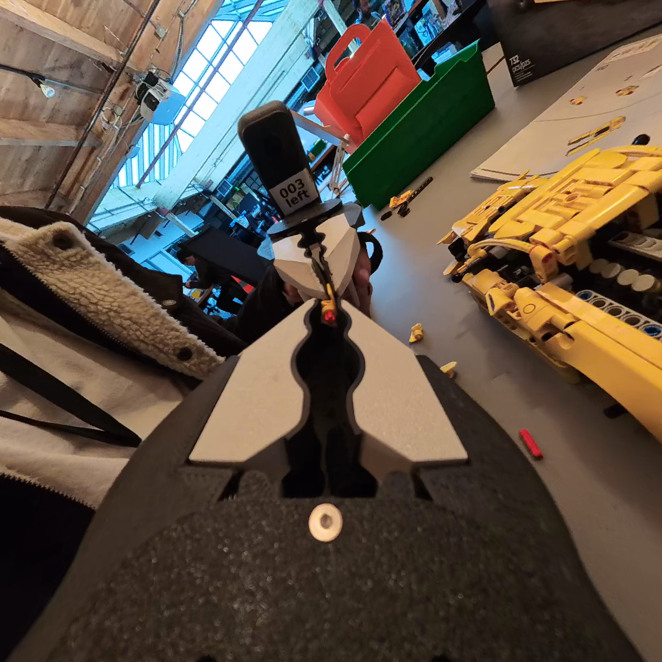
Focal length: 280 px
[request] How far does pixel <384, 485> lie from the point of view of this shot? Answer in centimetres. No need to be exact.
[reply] Approx. 6 cm
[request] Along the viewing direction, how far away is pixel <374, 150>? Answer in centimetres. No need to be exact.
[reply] Approx. 52 cm
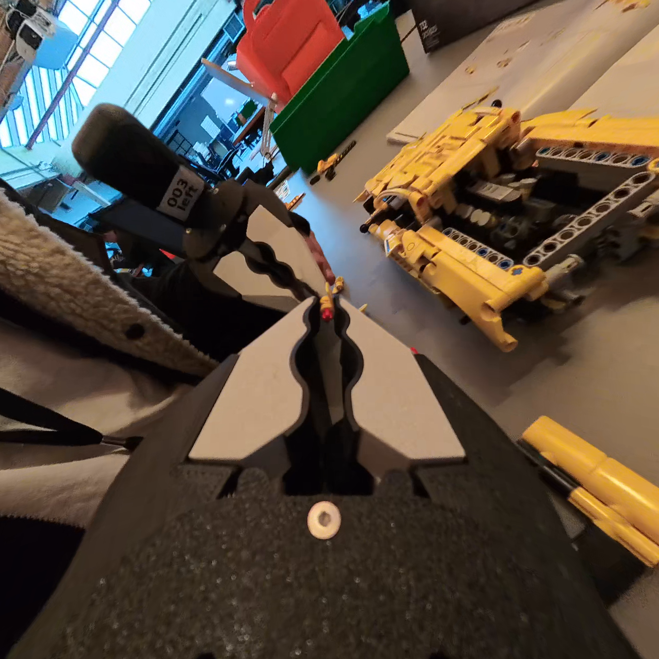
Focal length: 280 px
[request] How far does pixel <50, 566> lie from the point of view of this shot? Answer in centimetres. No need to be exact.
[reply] Approx. 16 cm
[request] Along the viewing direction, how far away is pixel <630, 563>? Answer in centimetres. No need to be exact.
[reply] Approx. 9 cm
